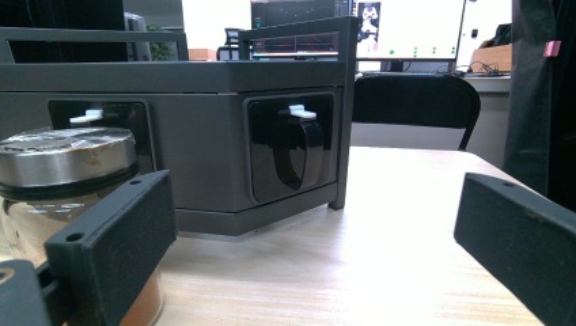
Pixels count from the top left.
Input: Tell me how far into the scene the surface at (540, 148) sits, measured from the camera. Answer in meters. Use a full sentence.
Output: From where the picture was taken, the surface at (540, 148) is about 1.154 m away.
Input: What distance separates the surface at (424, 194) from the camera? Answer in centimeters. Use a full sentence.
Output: The distance between the lens and the surface at (424, 194) is 31.6 cm.
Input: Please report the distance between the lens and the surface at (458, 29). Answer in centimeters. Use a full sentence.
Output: In this image, the depth of the surface at (458, 29) is roughly 163.8 cm.
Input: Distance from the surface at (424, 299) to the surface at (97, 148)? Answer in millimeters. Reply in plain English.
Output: Straight-line distance, the surface at (97, 148) to the surface at (424, 299): 185 mm.
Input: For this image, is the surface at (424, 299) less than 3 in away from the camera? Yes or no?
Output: No.
